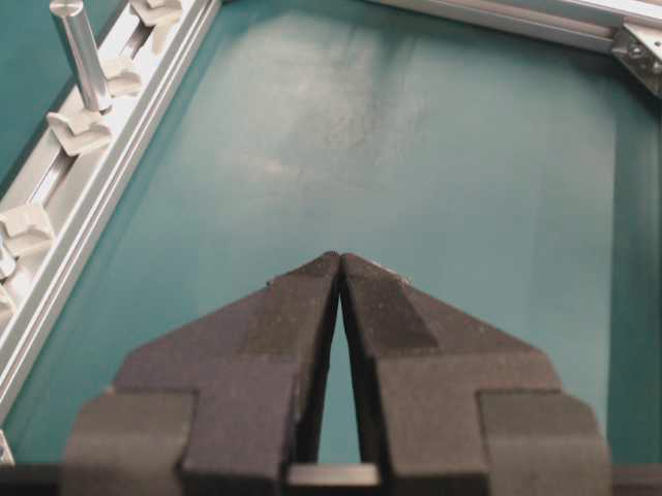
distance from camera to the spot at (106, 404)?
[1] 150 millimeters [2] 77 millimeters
2

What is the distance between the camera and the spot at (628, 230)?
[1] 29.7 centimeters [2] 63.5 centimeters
1

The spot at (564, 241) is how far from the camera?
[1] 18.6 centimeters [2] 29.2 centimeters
2

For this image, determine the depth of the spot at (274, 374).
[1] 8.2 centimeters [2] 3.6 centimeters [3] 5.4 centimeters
1

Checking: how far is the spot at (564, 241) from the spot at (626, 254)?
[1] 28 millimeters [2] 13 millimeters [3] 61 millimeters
1

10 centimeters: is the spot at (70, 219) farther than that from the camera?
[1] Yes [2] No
1

